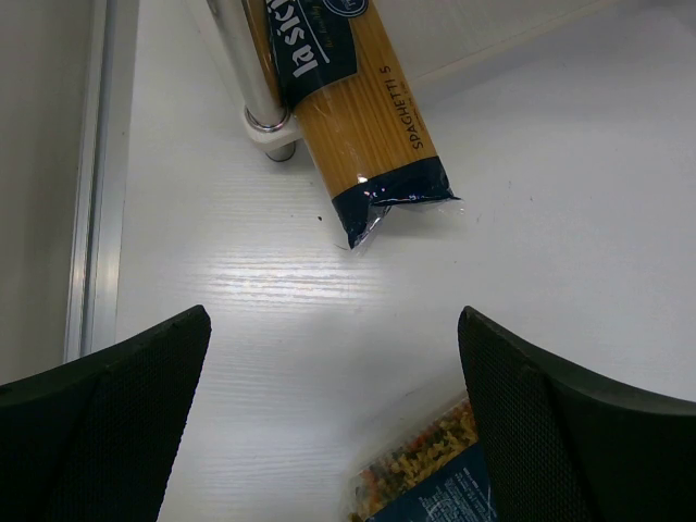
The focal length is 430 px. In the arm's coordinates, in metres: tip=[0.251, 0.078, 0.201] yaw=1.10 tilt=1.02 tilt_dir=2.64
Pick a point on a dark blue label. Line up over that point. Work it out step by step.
Dark blue label: pixel (455, 494)
Going straight down, the gripper lands at: (329, 319)
Error right in the image ≈ 0.081 m
Error up in the image ≈ -0.111 m
Image right, in the arm's axes = (cos(yaw), sin(yaw)) = (cos(1.10), sin(1.10)) = (0.454, 0.891)
Image up, in the arm's axes = (-sin(yaw), cos(yaw)) = (-0.891, 0.454)
Move = error right × image right + error up × image up = 0.081 × (0.454, 0.891) + (-0.111) × (-0.891, 0.454) = (0.136, 0.022) m
Goal = tip + move = (0.251, 0.078) + (0.136, 0.022) = (0.387, 0.100) m
Distance to move = √(0.136² + 0.022²) = 0.138 m
Lined up before moving (within 0.02 m)? 0.138 ≥ 0.02, so no
